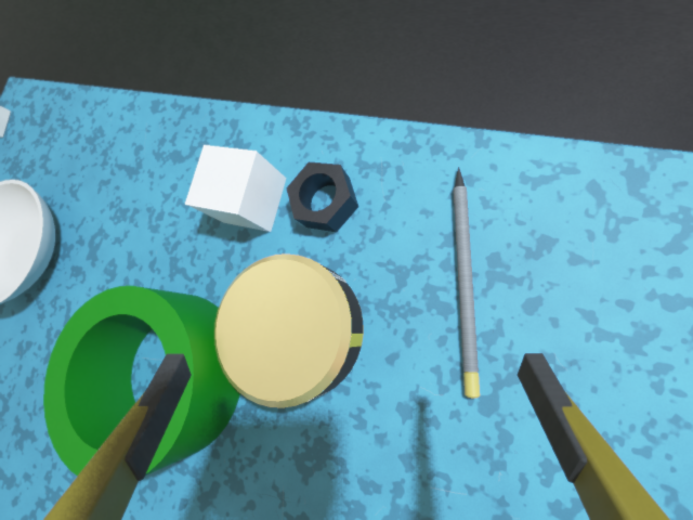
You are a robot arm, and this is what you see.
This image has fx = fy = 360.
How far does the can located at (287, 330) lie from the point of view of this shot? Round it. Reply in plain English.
Close to 20 centimeters.

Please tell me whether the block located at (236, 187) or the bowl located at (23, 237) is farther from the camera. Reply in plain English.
I think the bowl.

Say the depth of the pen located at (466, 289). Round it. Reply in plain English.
It's about 20 centimeters away.

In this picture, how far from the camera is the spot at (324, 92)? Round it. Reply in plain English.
I'd estimate 107 centimeters.

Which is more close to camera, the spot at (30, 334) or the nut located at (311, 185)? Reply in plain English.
The nut located at (311, 185) is closer to the camera.

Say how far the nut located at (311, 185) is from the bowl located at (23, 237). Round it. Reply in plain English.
Roughly 28 centimeters in a straight line.

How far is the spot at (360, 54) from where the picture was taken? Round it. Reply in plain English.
Approximately 105 centimeters.

